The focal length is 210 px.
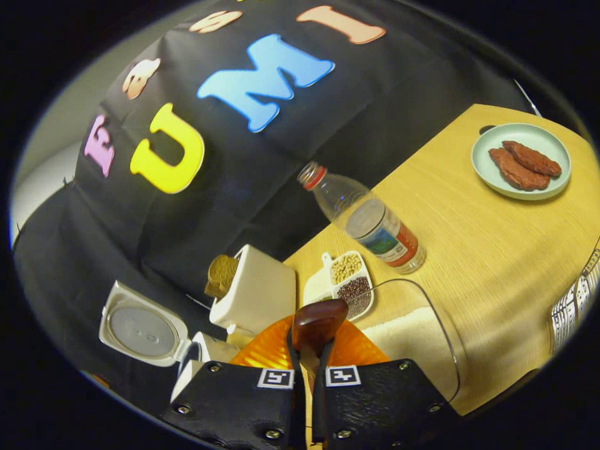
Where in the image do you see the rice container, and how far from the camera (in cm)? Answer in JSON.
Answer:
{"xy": [425, 325], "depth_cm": 18.8}

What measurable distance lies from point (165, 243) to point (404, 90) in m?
1.043

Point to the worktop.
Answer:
[487, 250]

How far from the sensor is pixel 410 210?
1.155ft

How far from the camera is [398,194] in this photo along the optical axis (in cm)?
41.1

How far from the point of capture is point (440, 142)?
1.248ft

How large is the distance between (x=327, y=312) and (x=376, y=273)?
267mm

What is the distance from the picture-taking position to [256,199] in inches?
24.17

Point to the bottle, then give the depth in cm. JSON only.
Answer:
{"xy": [369, 219], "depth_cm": 21.6}

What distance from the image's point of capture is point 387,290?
11.04 inches

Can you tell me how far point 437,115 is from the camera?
1.348 ft

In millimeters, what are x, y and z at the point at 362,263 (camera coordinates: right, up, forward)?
(115, -80, 351)

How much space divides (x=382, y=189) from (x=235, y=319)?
18.63 inches

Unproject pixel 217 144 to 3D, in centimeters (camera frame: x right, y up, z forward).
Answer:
(-25.2, 27.6, 53.1)

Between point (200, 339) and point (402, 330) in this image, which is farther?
point (200, 339)

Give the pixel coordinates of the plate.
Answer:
[522,161]

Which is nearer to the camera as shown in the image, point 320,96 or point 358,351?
point 358,351

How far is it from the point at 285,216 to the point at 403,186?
0.366 m

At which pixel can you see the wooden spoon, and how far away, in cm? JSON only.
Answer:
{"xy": [317, 322], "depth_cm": 8.6}

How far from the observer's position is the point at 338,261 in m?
0.414

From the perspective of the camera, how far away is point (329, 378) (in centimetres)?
5.9

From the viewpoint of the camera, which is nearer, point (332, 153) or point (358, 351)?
point (358, 351)
